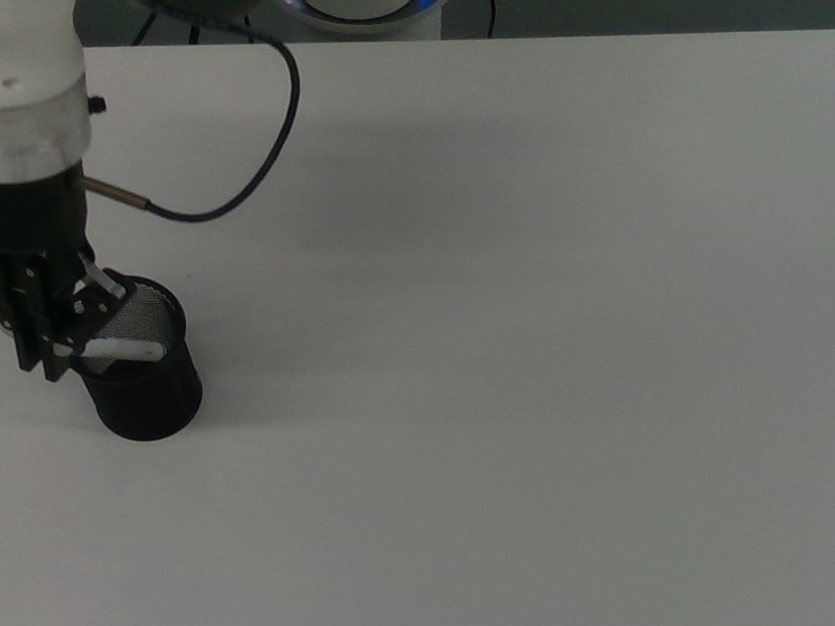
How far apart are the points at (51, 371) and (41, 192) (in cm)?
16.4
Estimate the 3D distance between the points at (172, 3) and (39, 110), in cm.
9.2
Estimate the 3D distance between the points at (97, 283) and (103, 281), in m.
0.004
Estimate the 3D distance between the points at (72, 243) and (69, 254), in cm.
0.7
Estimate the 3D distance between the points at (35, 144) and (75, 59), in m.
0.048
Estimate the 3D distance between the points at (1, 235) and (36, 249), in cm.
2.0
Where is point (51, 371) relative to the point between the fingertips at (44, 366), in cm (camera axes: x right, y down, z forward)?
0.9, 0.5, -1.4
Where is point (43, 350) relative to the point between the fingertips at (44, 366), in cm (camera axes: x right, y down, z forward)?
1.0, -0.7, -3.2
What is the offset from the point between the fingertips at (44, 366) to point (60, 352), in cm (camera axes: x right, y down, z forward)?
2.0, -0.6, -2.9
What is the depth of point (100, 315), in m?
0.712
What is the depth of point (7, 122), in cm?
59.4
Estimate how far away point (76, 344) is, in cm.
74.1
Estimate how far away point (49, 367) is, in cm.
77.2
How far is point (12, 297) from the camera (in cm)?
73.2
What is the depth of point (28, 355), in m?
0.777
